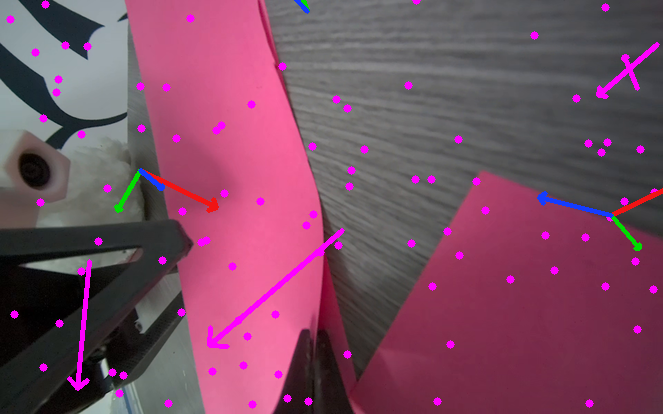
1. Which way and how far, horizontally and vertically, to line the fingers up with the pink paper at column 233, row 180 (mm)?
44 left and 49 up
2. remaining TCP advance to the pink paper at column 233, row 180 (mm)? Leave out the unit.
45
